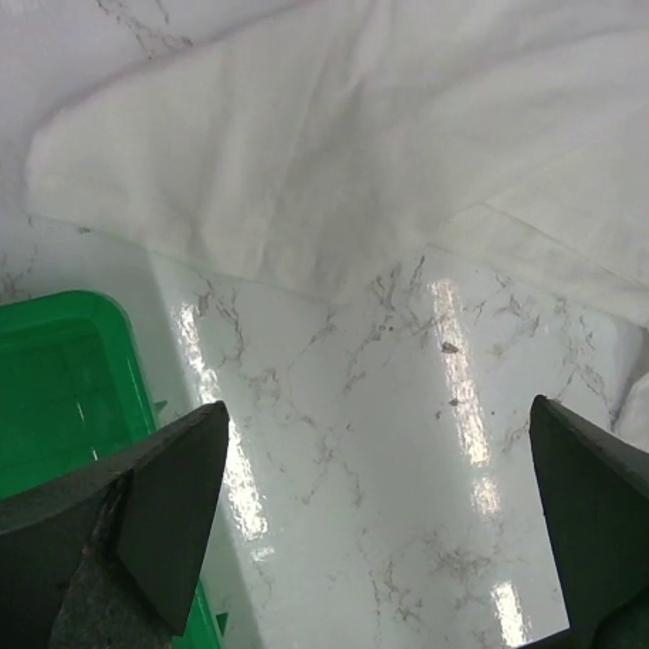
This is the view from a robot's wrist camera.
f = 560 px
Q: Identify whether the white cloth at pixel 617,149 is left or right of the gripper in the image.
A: Right
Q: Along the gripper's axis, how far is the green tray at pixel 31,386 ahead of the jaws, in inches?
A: 3.2 inches
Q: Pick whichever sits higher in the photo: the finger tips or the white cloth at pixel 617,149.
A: The white cloth at pixel 617,149
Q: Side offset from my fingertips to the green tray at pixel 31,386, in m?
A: 0.178 meters left
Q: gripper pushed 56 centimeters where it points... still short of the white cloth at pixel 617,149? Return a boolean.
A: False
